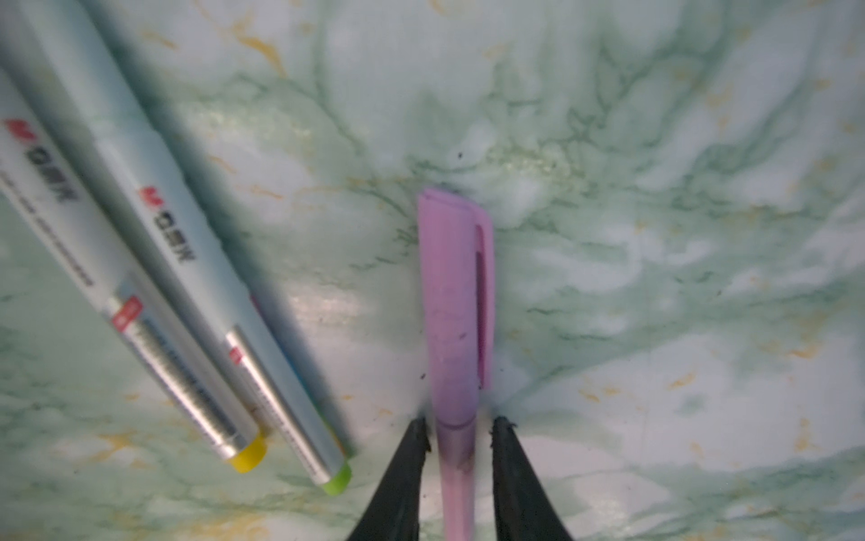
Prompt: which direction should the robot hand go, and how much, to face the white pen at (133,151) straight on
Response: Move 6.1 centimeters left and 7.9 centimeters up.

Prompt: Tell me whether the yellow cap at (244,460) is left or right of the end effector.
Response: Going by the photo, left.

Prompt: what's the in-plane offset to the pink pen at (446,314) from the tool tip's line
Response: You'd go 0.1 centimeters left and 4.6 centimeters up.

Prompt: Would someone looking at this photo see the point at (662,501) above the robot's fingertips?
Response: No.

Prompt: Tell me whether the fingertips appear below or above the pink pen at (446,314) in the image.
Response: The fingertips appear below the pink pen at (446,314) in the image.

